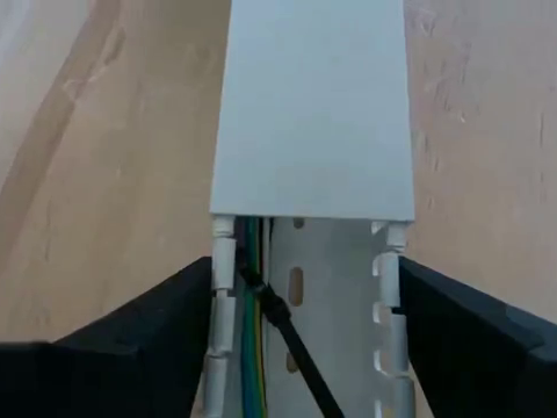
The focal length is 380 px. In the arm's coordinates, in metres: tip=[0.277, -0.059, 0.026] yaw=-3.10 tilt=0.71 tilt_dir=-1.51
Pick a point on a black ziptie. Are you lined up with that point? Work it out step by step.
Black ziptie: pixel (301, 353)
Going straight down, the gripper lands at: (290, 291)
Error right in the image ≈ 0.003 m
Error up in the image ≈ -0.020 m
Image right, in the arm's axes = (cos(yaw), sin(yaw)) = (cos(-3.10), sin(-3.10)) = (-0.999, -0.042)
Image up, in the arm's axes = (-sin(yaw), cos(yaw)) = (0.042, -0.999)
Move = error right * image right + error up * image up = 0.003 * (-0.999, -0.042) + (-0.020) * (0.042, -0.999) = (-0.004, 0.020) m
New position = tip + move = (0.277, -0.059) + (-0.004, 0.020) = (0.273, -0.039) m
Distance to move = sqrt((-0.004)^2 + 0.020^2) = 0.02040 m
Lined up (within 0.02 m)? 0.02040 >= 0.02, so no
